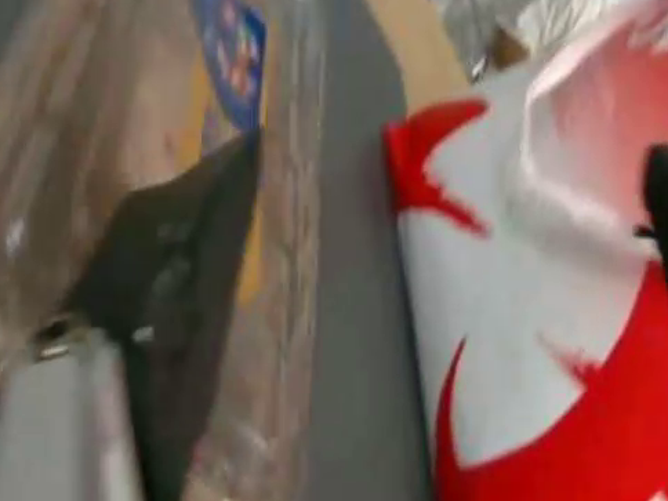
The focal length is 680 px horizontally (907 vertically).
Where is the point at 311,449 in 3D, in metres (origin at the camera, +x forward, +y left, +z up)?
(0.286, 0.009, -0.062)

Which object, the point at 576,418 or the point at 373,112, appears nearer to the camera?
the point at 576,418

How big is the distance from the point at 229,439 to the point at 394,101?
13.97 inches

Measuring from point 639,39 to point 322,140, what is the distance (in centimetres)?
17.9

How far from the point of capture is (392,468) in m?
0.34

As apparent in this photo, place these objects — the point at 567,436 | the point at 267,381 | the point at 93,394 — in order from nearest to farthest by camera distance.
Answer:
the point at 93,394
the point at 267,381
the point at 567,436

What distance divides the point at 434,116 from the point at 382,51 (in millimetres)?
119

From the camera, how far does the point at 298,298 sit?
312 mm

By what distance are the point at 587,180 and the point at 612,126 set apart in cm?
2.6

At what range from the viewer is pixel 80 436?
0.08 metres

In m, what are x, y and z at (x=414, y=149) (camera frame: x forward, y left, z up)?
(0.464, -0.057, 0.053)

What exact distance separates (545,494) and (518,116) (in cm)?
16.7

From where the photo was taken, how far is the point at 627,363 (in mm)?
303

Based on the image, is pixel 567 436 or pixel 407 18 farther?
pixel 407 18

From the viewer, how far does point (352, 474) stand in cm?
30.8

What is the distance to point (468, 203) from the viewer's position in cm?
40.3

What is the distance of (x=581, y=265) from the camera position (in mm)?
325

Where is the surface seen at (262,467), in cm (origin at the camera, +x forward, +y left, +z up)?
(25.1, 2.5, -5.9)

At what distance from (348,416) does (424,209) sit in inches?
5.76

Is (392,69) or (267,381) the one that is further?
(392,69)

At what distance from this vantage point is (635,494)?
0.983 ft

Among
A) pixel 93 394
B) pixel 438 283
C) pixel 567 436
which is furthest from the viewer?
pixel 438 283

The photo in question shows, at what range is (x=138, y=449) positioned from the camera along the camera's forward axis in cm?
9.2
